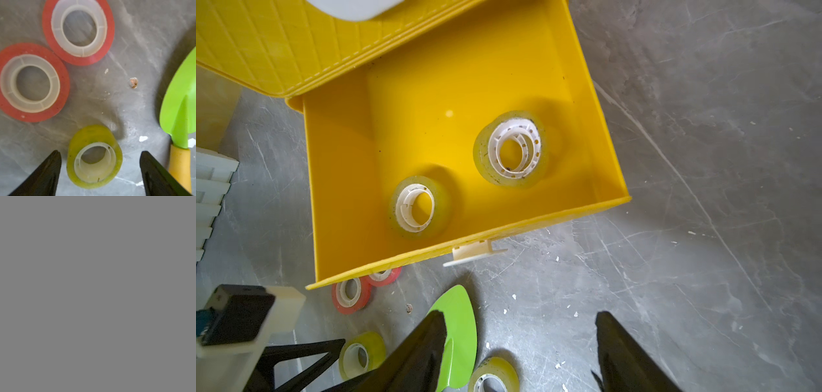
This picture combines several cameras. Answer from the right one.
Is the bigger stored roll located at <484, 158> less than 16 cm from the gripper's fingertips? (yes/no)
Yes.

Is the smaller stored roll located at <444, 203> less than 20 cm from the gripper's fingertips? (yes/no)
Yes.

